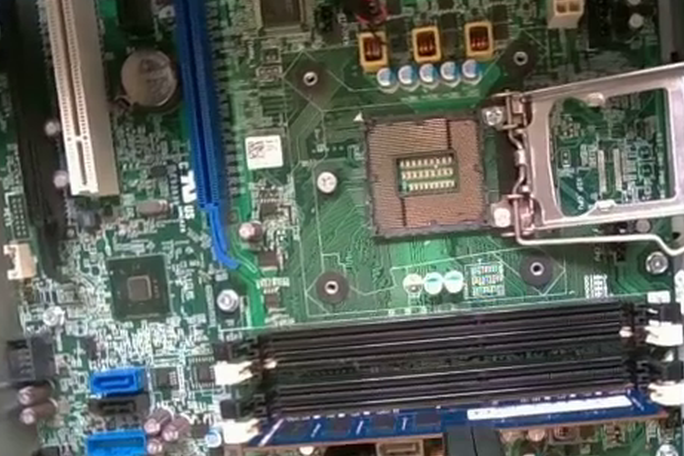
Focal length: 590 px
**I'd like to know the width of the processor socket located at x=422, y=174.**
About 4.0 centimetres, judging by the image.

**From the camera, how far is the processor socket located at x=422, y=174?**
Approximately 20.9 centimetres.

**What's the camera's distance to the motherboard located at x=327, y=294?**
Close to 21.4 centimetres.

